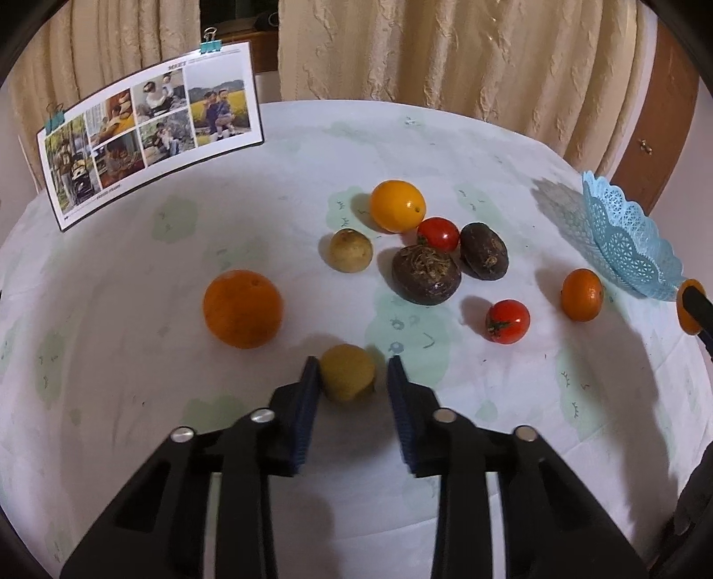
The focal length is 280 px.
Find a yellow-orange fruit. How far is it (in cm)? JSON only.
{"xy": [396, 206], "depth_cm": 17.1}
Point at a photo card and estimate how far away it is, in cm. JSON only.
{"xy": [150, 129], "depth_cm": 20.4}
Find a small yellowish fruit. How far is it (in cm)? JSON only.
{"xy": [348, 371], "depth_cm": 11.0}
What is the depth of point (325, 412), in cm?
11.8
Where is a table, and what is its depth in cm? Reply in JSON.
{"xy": [133, 401], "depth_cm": 10.6}
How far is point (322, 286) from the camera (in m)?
0.162
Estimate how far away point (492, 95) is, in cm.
48.6
